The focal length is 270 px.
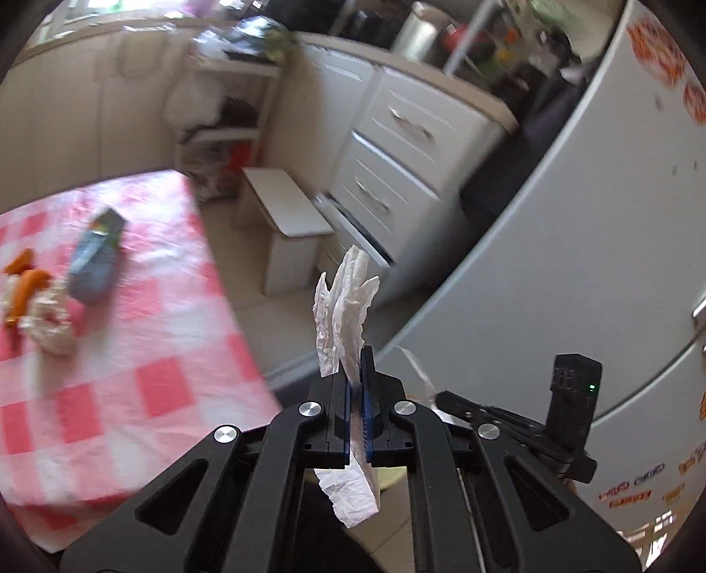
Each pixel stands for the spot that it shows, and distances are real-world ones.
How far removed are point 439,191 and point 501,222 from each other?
0.23 metres

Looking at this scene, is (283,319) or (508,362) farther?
(283,319)

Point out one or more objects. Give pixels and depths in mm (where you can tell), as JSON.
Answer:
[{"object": "crumpled white tissue", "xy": [347, 309]}, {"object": "white fridge", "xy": [574, 221], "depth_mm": 277}, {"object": "pink checked table", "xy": [133, 353], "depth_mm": 208}, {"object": "juice carton", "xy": [97, 256]}, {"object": "small white stool", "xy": [289, 221], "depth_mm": 741}]

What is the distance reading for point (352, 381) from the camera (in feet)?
0.32

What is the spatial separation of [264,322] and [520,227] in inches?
27.89

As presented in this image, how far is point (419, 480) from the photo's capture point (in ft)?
0.17

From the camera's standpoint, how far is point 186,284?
11.47 inches

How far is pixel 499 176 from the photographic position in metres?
0.50

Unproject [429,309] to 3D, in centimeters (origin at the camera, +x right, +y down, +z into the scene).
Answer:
(15.0, 4.6, 50.0)

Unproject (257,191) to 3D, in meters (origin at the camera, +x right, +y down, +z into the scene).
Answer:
(-0.288, -0.292, 0.772)

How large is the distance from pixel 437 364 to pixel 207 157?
1.17 m

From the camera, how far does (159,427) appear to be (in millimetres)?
177

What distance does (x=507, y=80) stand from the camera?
1.949ft

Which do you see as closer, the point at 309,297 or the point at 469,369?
the point at 469,369

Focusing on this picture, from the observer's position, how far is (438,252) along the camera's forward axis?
81.8 centimetres

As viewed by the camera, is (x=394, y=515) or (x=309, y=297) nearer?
(x=394, y=515)

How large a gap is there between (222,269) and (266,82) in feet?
2.75

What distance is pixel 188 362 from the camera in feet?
0.77
